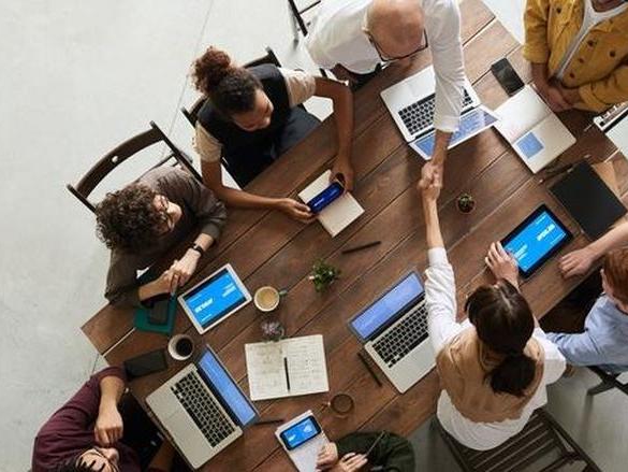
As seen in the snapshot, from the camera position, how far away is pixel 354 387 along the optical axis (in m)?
2.35

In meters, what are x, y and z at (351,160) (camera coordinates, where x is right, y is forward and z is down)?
(0.15, 2.55, -0.29)

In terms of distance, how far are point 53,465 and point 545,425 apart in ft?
6.01

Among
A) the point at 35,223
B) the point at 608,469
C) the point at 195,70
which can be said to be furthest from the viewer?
the point at 35,223

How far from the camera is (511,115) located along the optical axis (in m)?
2.51

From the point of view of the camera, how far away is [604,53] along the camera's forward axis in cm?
237

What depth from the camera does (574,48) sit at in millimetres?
2437

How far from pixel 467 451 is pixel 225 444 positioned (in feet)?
3.04

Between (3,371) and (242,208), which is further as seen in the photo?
(3,371)

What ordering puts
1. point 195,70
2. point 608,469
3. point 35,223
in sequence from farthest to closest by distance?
point 35,223
point 608,469
point 195,70

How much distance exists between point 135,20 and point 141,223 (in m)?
1.98

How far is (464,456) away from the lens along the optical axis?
2.51 m

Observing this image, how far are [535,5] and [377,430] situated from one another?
5.66ft

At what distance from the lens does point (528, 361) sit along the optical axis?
1.89 m

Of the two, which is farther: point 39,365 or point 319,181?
point 39,365

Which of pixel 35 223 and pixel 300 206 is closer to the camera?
pixel 300 206

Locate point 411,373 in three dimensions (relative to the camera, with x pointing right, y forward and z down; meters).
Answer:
(0.35, 2.34, 0.49)

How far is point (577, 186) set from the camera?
7.88 feet

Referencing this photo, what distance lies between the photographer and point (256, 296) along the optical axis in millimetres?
2441

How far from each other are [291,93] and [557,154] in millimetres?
1067

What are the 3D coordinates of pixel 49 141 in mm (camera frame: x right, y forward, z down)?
(-1443, 3660, -517)

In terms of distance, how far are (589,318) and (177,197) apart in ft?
5.23

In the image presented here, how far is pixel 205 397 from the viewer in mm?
2393
